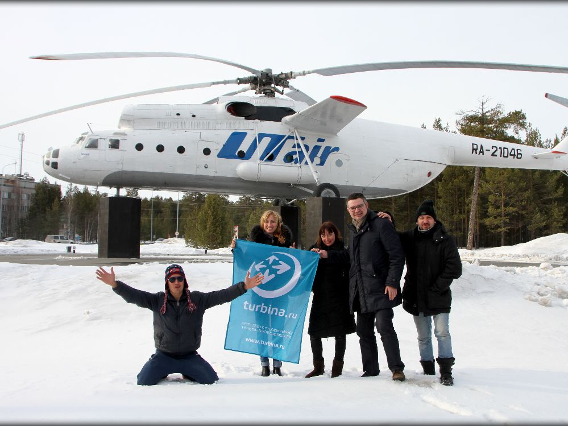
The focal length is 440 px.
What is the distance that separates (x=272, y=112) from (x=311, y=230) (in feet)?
10.5

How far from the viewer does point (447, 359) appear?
395 cm

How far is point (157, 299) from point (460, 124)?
31.9 metres

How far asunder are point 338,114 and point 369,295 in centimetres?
709

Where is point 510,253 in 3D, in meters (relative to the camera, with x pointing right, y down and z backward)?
(12.98, 2.31, -24.98)

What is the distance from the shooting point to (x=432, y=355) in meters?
4.27

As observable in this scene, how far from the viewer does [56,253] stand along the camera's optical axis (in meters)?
21.2

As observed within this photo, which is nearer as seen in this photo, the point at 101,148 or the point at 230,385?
the point at 230,385

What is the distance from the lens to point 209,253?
2338 centimetres

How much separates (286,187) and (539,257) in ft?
48.5

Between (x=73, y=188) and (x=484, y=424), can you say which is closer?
(x=484, y=424)

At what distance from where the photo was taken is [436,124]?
40.7 meters

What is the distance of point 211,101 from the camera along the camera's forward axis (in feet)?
39.3

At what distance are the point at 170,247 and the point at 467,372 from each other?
32337 mm

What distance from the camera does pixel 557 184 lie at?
38.7 m

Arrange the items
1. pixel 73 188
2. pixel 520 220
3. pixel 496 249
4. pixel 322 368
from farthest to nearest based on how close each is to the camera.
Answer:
pixel 73 188 → pixel 520 220 → pixel 496 249 → pixel 322 368

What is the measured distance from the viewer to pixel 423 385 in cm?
378

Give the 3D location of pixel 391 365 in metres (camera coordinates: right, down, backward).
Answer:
(0.97, 1.38, -3.97)

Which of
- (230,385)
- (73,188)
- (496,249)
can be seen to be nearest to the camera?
(230,385)

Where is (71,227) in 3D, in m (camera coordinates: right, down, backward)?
(-26.54, 1.78, -56.58)

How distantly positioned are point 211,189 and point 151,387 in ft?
27.2

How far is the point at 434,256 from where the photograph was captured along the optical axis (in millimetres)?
4235

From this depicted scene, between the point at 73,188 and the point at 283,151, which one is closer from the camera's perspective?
the point at 283,151
